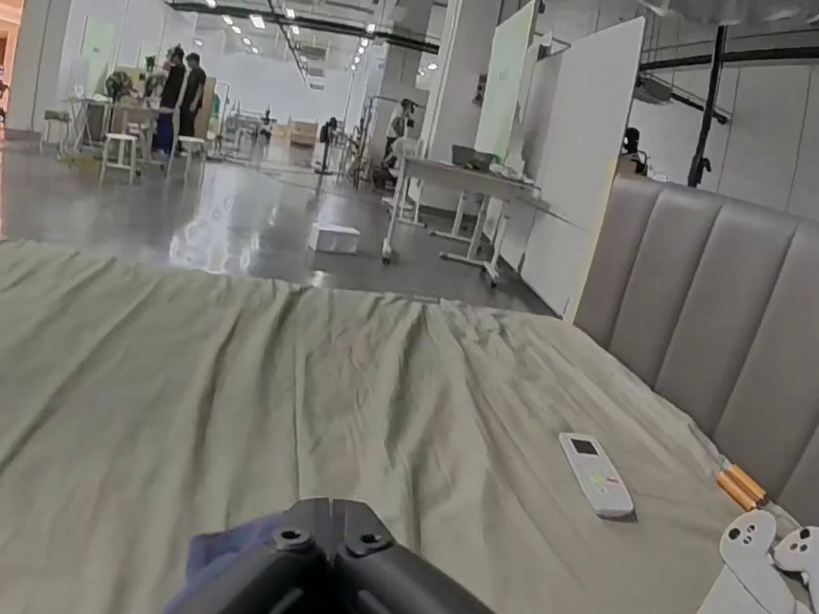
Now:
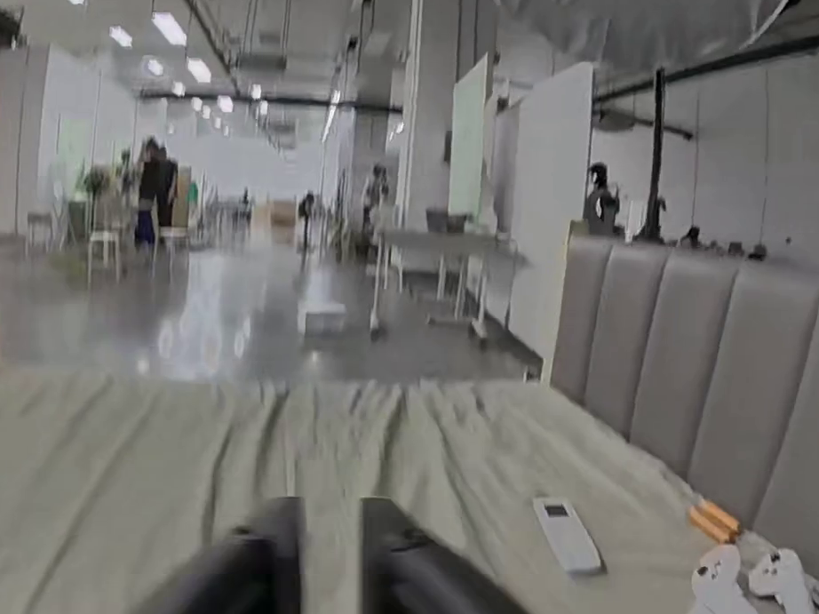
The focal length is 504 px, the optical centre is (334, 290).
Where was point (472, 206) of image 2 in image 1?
[499, 149]
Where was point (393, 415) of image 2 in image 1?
[412, 326]
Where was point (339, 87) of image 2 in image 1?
[376, 17]
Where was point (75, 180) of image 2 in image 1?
[96, 82]
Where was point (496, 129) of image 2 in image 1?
[534, 75]
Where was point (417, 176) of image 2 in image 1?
[445, 114]
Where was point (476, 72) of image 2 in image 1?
[520, 17]
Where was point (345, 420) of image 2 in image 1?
[361, 324]
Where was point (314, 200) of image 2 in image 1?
[336, 126]
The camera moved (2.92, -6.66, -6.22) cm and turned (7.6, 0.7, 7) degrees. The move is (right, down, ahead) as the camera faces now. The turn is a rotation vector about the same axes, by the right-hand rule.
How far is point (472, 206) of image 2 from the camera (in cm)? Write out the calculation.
In image 1: (499, 149)
Lens distortion: too large to triangulate
Depth ≈ 388.7 cm
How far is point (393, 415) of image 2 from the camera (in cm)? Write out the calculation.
In image 1: (412, 326)
Lens distortion: small
Corrected for the turn = (412, 326) rotated by (-7.6, -0.7, -7) degrees = (415, 384)
Shift in y = 384 - 415 = -31 px
Pixels from centre = 384 - 290 = 94 px
Depth = (focal length × move down - pixels from centre × move ahead) / shift = (504 × (-6.66) - 94 × (-6.22)) / (-31) = (-3356.64 - (-584.68)) / (-31) = -2771.96 / (-31) = 89.4 cm
